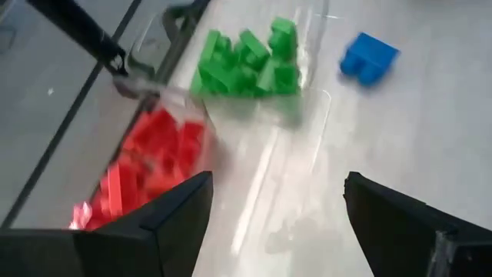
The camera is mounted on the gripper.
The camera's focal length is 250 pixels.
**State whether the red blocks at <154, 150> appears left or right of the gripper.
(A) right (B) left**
B

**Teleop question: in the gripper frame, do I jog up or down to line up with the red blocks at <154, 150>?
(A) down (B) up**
A

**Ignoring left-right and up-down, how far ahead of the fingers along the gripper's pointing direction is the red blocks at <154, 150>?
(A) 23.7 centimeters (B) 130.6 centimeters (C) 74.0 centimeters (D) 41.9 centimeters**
A

